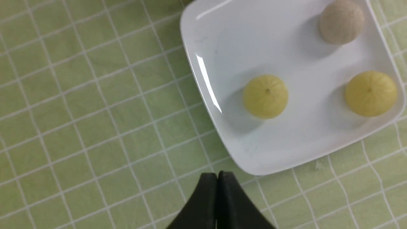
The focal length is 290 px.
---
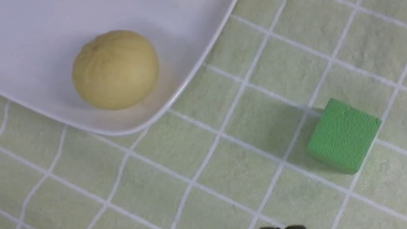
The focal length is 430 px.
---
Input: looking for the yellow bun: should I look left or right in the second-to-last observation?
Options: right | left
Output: right
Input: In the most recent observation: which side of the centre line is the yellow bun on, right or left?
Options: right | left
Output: left
